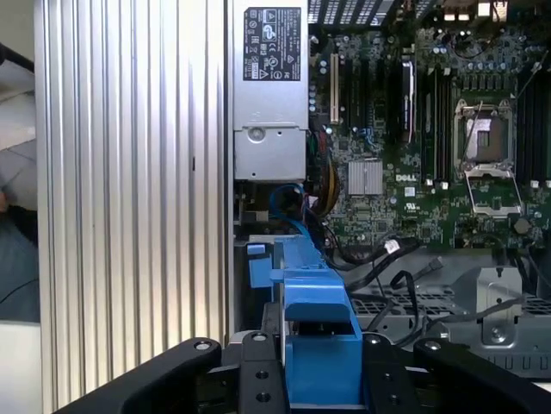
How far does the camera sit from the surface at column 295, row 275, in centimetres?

12.6 centimetres

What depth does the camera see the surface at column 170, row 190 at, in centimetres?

46.6 centimetres

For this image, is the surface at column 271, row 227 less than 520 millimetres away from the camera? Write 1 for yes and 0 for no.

1

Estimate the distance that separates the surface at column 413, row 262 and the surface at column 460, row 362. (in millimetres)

377 millimetres

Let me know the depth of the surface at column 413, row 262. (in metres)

0.453 metres

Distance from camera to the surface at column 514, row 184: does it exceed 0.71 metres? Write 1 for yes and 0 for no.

0

